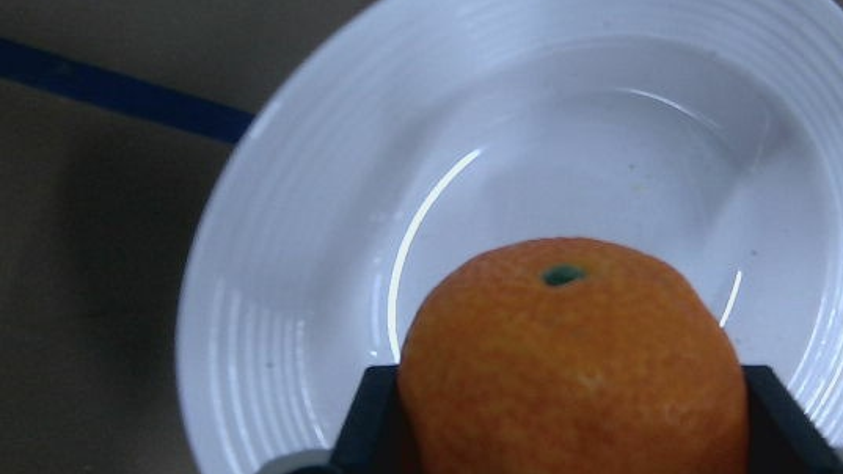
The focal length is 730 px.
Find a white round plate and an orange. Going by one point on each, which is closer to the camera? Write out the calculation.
White round plate: at (647, 88), depth ≈ 19.5 cm
Orange: at (570, 379), depth ≈ 11.8 cm
Comparison: 11.8 < 19.5
Closer: orange
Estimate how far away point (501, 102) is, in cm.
18.7
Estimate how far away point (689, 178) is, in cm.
21.5
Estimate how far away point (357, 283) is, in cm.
19.1
